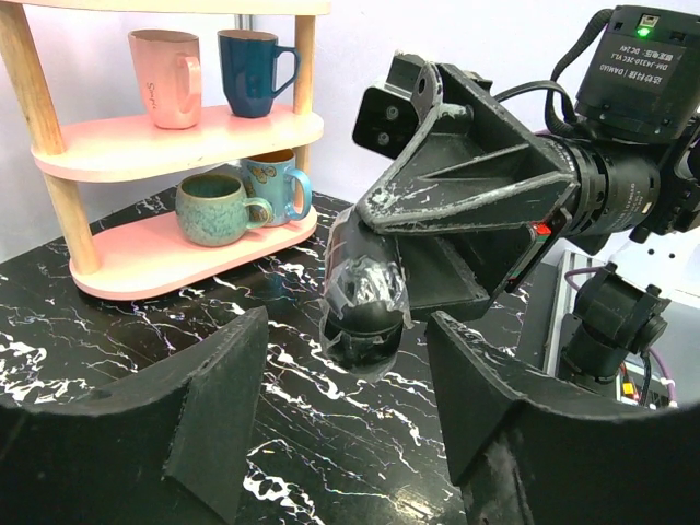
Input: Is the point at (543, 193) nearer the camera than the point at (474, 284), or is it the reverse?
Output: point at (543, 193)
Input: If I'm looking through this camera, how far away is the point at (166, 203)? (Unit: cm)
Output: 79.4
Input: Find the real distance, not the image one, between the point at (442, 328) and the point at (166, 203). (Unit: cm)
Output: 77.4
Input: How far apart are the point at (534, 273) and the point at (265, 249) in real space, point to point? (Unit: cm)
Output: 46.4
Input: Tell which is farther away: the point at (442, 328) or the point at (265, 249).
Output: point at (265, 249)
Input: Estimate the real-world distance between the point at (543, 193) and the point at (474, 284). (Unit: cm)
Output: 6.1
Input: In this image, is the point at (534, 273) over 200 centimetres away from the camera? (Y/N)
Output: N
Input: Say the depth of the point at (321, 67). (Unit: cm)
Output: 83.6
